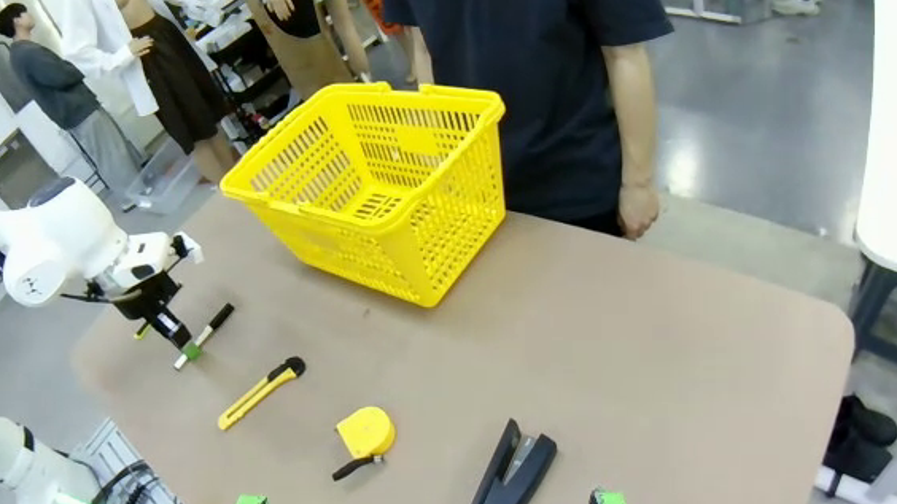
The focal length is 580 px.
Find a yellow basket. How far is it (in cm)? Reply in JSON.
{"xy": [379, 183], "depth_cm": 94.2}
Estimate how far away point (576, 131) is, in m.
0.858
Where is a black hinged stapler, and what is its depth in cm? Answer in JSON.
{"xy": [520, 465], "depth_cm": 54.3}
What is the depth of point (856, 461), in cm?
113.0
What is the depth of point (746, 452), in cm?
49.4
